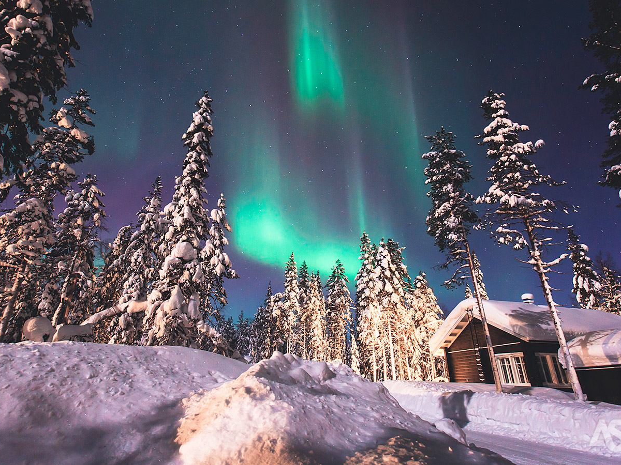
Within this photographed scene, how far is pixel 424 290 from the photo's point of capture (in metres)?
40.9

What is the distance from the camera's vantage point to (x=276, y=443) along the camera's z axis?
2.70 meters

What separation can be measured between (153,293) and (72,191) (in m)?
10.9

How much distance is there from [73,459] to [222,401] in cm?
124

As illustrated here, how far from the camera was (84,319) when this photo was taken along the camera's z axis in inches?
833

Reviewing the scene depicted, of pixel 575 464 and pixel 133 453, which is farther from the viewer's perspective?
pixel 575 464

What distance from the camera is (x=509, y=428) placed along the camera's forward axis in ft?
36.8

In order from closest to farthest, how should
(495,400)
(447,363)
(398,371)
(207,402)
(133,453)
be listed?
(133,453) → (207,402) → (495,400) → (447,363) → (398,371)

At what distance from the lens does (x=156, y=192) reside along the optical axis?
20.9m

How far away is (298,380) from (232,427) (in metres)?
1.39

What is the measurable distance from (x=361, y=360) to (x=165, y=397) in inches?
2067

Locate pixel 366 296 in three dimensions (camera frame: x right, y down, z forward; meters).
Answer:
(5.76, 6.63, 31.41)

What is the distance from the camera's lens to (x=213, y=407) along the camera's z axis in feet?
10.4

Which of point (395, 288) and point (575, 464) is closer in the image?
point (575, 464)

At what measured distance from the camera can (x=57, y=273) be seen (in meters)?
17.5

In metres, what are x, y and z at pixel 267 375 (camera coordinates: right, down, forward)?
(-0.54, 1.79, 3.80)

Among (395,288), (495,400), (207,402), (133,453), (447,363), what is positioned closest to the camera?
(133,453)

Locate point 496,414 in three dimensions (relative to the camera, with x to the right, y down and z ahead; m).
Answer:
(7.35, 7.22, 12.16)

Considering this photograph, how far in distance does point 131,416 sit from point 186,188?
13414mm

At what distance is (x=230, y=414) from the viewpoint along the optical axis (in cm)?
295

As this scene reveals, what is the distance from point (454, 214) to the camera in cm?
1928

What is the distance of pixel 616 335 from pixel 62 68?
24.3m

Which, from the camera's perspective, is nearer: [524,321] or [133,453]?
[133,453]
